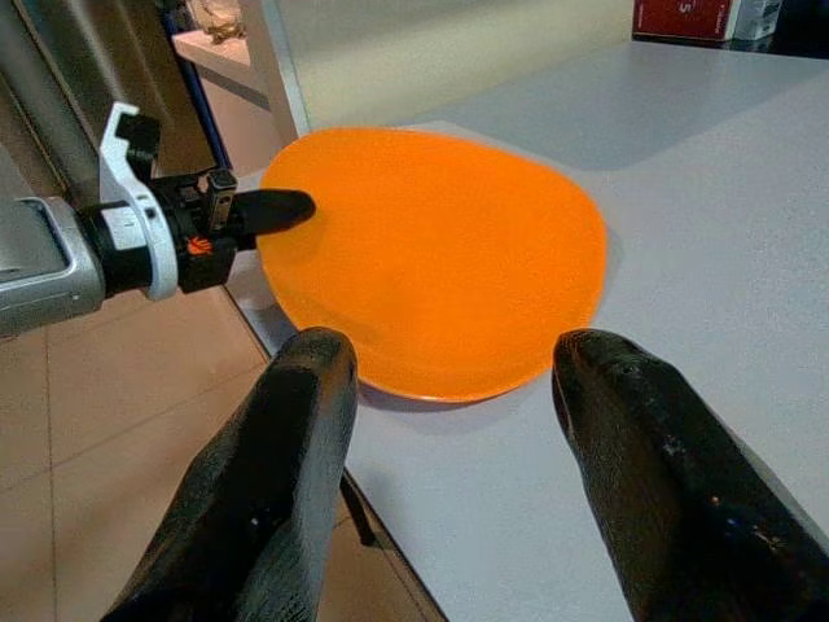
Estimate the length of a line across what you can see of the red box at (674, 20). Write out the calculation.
Actual size ≈ 15.0 cm
Opposite edges: (634, 20), (736, 20)
Size in the image = 736 − 634 = 102 px
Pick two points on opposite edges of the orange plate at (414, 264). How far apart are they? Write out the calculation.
Actual size ≈ 19.8 cm
Opposite edges: (259, 245), (600, 287)
Size in the image = √((600 − 259)² + (287 − 245)²) = 344 px
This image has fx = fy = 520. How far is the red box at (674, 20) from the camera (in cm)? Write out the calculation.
Depth = focal length × actual size / size in the image = 520 × 15.0 / 102 = 76.5 cm
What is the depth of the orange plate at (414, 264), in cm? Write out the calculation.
Depth = focal length × actual size / size in the image = 520 × 19.8 / 344 = 29.9 cm
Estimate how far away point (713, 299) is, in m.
0.294
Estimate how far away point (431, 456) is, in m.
0.242
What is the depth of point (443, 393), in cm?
25.9
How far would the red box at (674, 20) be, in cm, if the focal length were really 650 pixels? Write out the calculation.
Depth = focal length × actual size / size in the image = 650 × 15.0 / 102 = 95.6 cm
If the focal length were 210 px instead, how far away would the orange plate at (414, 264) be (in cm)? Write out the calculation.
Depth = focal length × actual size / size in the image = 210 × 19.8 / 344 = 12.1 cm
